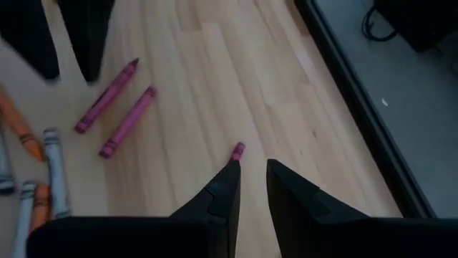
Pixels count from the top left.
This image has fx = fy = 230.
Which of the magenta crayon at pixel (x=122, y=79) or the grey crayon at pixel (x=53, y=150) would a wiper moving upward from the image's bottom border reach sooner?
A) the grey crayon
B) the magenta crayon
A

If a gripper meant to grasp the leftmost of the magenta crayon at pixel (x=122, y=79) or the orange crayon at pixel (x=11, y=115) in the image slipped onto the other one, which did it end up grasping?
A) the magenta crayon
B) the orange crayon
A

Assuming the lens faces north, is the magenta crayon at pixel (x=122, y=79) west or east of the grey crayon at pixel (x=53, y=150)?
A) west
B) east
B

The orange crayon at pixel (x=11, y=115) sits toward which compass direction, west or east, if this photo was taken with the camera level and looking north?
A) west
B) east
A

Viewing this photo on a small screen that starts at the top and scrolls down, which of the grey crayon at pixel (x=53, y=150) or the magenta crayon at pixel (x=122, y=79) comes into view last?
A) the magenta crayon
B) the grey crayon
B

